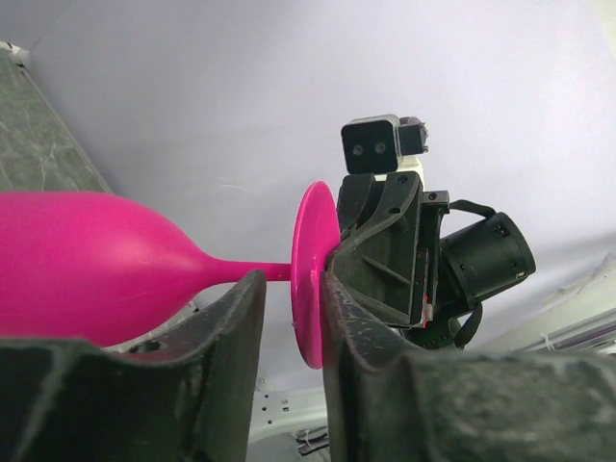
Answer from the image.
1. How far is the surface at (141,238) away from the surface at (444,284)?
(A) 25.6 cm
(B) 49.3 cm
(A)
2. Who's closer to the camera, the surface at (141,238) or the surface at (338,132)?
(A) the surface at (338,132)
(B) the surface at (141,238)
(B)
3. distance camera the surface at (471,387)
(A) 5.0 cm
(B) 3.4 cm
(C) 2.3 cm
(B)
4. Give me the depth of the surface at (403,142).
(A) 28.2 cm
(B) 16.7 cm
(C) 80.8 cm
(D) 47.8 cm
(A)
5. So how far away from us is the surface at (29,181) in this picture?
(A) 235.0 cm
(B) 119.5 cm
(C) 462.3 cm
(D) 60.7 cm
(D)
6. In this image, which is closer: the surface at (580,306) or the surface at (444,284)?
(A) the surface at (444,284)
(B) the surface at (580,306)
(A)
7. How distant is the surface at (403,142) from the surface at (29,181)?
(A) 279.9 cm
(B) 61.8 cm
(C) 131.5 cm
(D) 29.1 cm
(B)
